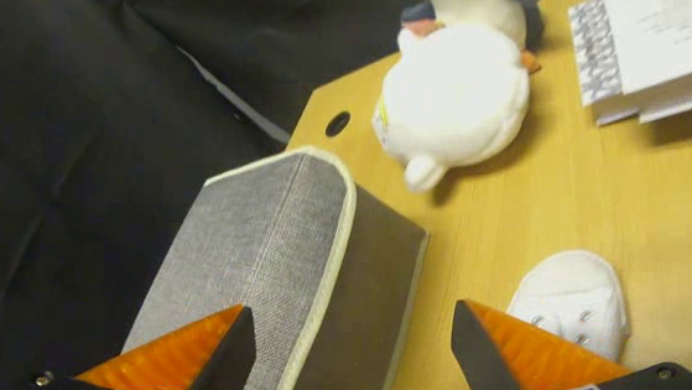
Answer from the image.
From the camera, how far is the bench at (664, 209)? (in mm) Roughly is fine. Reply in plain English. The camera depth at the bench at (664, 209) is 238 millimeters.
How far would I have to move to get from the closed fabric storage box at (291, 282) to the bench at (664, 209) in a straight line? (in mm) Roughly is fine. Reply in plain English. The closed fabric storage box at (291, 282) and the bench at (664, 209) sit about 276 millimeters from each other.
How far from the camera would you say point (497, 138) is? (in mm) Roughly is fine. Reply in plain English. The z-distance from the camera to point (497, 138) is 341 millimeters.
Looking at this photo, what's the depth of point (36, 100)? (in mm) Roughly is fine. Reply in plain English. Seen from the camera, point (36, 100) lies at a depth of 758 millimeters.
